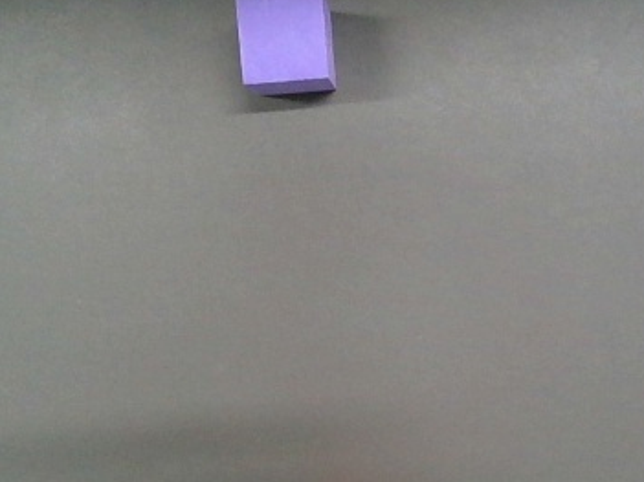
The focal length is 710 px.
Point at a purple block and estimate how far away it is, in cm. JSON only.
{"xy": [287, 30], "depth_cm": 49.5}
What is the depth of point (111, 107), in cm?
56.4
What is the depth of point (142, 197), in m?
0.575
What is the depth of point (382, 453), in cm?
60.3
